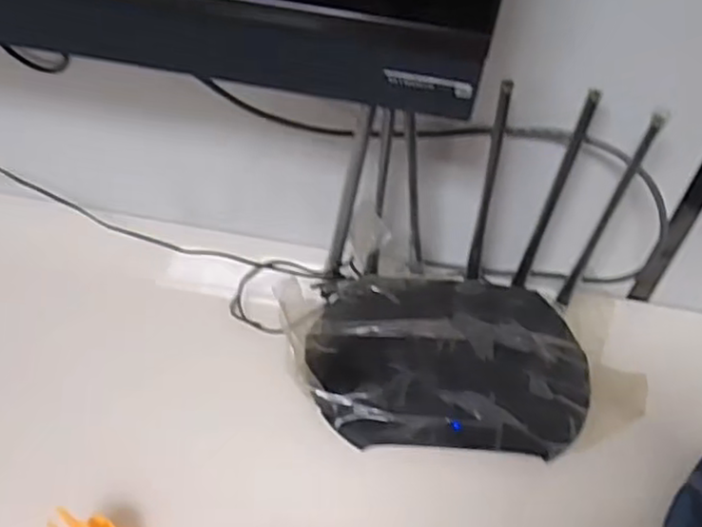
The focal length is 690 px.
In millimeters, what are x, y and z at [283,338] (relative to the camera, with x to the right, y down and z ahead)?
(-52, 58, 531)

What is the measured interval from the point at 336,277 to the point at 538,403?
18.5cm

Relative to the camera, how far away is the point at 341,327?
0.539 m

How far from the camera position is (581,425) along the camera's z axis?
510 mm

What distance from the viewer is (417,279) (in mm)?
561

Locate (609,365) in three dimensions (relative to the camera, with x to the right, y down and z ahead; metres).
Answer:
(0.206, 0.082, 0.548)

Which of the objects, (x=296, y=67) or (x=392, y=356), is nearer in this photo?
(x=296, y=67)

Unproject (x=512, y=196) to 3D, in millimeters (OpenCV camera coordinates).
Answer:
(126, -53, 537)

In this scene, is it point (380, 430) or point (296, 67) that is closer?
point (296, 67)

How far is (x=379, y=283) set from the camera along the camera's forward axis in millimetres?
555

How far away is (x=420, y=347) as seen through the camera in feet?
1.696

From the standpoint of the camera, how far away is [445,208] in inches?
21.95

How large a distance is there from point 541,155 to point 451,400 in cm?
19.0

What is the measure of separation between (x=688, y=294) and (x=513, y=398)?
0.711 feet

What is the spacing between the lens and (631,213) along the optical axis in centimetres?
54.7

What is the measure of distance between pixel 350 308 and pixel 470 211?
123 mm

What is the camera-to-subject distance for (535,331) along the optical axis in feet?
1.761

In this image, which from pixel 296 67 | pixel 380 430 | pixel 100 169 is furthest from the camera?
pixel 100 169

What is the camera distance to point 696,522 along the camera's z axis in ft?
1.487

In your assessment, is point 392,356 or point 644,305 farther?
point 644,305

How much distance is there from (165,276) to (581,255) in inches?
15.18

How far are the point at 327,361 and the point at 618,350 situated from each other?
0.240 metres

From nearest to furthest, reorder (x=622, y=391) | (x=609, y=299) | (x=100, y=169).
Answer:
1. (x=622, y=391)
2. (x=609, y=299)
3. (x=100, y=169)
